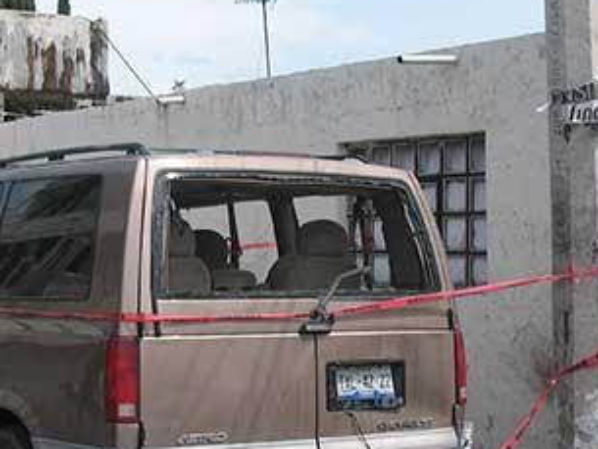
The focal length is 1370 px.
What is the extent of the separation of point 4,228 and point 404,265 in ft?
6.59

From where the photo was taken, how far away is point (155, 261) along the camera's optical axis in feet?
19.3

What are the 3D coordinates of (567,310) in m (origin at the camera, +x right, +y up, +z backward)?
(1.41, -0.46, -7.29)

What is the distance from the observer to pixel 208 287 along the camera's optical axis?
20.1 ft

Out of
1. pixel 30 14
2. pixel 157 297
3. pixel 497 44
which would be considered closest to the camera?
pixel 157 297

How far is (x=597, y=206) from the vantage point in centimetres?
728

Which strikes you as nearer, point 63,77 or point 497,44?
point 497,44

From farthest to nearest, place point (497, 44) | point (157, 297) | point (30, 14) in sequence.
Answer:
point (30, 14) → point (497, 44) → point (157, 297)

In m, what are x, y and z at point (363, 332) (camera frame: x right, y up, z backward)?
(0.30, -0.50, -6.39)

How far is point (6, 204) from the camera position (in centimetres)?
692

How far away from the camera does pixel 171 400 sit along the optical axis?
579cm

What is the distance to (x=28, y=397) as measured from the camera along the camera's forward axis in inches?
246

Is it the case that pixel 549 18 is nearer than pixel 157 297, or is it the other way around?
pixel 157 297

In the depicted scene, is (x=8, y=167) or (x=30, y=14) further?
(x=30, y=14)

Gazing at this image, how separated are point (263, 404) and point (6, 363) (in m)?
1.32

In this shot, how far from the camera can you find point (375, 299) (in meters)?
6.55

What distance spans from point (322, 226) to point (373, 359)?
2.44 ft

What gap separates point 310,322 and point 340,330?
0.59 ft

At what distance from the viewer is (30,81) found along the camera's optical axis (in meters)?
17.1

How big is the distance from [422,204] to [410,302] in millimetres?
567

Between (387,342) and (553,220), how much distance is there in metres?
1.46

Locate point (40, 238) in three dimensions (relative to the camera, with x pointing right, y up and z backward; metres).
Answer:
(-1.24, -0.06, -6.52)

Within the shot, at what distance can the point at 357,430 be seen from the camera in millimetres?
6321
